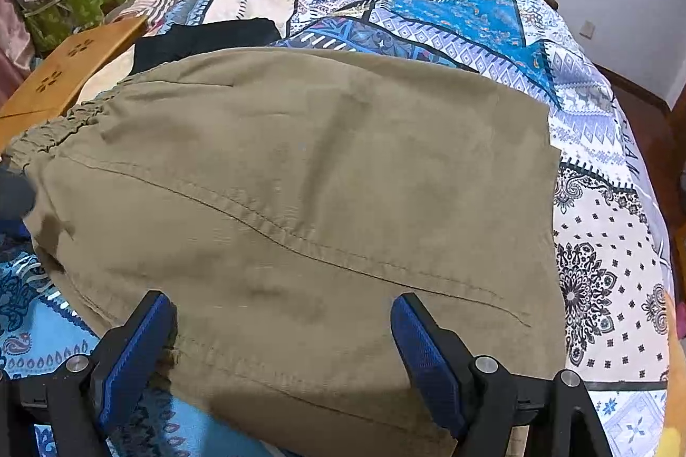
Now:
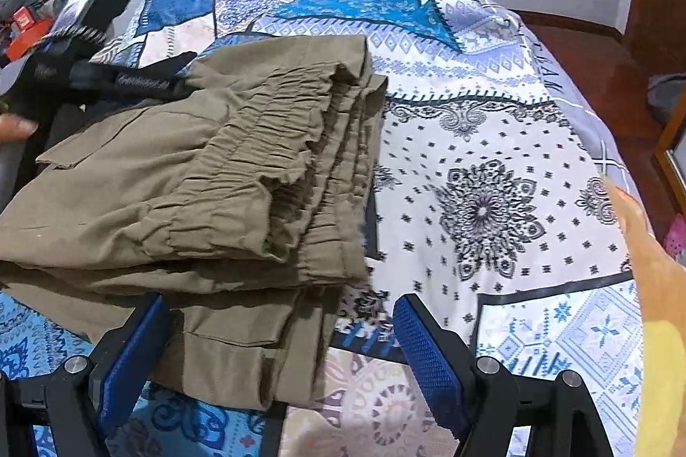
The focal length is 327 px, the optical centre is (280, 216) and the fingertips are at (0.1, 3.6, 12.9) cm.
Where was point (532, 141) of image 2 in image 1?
[618, 231]
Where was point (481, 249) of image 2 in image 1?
[564, 335]
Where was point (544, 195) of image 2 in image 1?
[620, 292]
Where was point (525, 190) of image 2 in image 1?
[607, 283]
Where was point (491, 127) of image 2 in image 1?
[585, 205]
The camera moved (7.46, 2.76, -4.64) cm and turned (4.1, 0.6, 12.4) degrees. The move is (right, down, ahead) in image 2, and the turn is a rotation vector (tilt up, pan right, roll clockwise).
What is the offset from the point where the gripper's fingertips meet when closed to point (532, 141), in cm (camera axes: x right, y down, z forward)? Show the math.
Match in image 1: (618, 231)
Lens distortion: too large to triangulate
Depth by eye ≈ 22.1 cm
Right of the camera ≈ 22.5 cm
Down from the camera ≈ -6.7 cm
From the fingertips = (right, down, depth) - fingertips = (22.5, -6.7, 22.1) - (0.1, 3.6, 12.9) = (22.4, -10.3, 9.2) cm
Between the fingers? no
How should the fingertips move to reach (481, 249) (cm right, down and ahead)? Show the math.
Match in image 1: (564, 335)
Lens distortion: too large to triangulate
Depth by eye ≈ 20.1 cm
Right of the camera ≈ 14.4 cm
Down from the camera ≈ 2.4 cm
From the fingertips = (right, down, depth) - fingertips = (14.4, 2.4, 20.1) - (0.1, 3.6, 12.9) = (14.3, -1.2, 7.2) cm
Between the fingers? no
